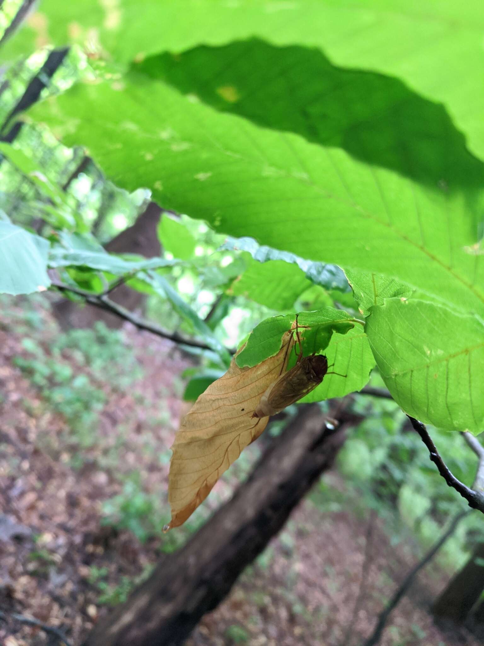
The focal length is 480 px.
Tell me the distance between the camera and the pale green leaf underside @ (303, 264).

17.8 centimetres or so.

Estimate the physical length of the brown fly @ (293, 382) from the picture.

My estimate is 2.9 centimetres.

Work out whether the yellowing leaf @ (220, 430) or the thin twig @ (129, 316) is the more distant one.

I'd go with the thin twig.

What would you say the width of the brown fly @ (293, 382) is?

I'd estimate 0.9 centimetres.

